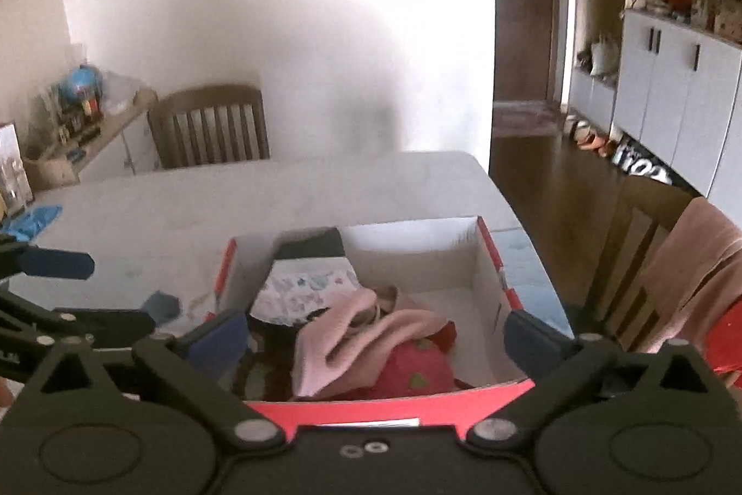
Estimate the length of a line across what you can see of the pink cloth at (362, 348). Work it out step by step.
Actual size ≈ 6.3 cm
Edges: (330, 308), (381, 371)
Size in pixels = √((381 - 330)² + (371 - 308)²) = 81 px
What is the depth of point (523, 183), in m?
2.151
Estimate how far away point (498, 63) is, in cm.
293.2
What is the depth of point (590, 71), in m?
2.632
